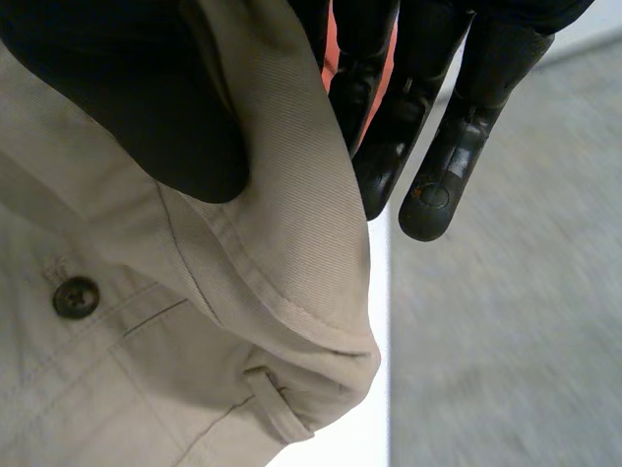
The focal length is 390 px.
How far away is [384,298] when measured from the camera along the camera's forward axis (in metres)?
0.603

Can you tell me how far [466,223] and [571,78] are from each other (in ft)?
1.153

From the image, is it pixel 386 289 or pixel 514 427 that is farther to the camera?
pixel 386 289

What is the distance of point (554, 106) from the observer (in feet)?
2.248

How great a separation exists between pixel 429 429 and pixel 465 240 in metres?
0.285

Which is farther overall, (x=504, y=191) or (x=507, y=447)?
(x=504, y=191)

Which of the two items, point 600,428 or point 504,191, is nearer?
point 600,428

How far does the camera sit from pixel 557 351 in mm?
472

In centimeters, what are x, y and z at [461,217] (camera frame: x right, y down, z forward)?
(25.1, -2.7, 64.9)

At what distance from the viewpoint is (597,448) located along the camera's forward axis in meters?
0.406

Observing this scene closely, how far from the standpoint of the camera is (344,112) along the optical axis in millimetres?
130

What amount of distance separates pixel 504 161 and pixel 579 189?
130 mm

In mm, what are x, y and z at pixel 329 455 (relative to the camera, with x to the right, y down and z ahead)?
(17, 204, 355)

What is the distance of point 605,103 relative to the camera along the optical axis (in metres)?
0.638

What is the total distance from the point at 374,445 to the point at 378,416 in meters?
0.039

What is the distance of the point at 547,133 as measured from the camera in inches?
26.00

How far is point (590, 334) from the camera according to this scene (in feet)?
1.528

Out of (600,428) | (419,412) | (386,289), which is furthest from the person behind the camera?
(386,289)

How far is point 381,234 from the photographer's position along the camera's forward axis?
0.665 m

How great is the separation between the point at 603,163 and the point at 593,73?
216 mm

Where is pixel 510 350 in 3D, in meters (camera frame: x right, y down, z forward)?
(0.256, 0.150, 0.498)

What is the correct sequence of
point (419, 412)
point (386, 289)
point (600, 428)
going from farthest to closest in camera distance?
point (386, 289) → point (419, 412) → point (600, 428)

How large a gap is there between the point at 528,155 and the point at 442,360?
1.247ft
